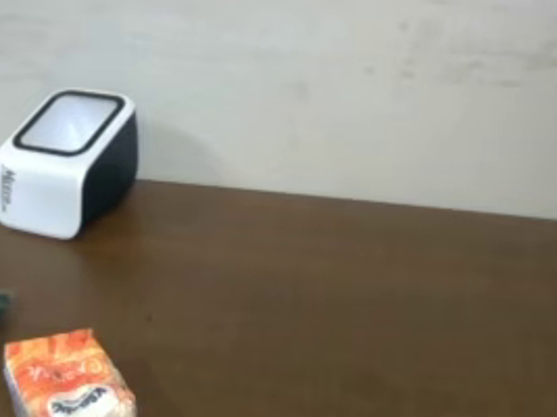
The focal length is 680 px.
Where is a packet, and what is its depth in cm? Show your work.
Pixel: (74, 397)
Opposite edges: (16, 407), (117, 373)
Span in the image = sqrt((117 - 16)^2 + (407 - 373)^2) = 107 px
Actual span: about 5.3 cm
Depth = focal length * actual span / span in the image = 680 * 5.3 / 107 = 33.7 cm
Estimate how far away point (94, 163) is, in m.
0.54
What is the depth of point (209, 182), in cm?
64.9
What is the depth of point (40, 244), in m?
0.54
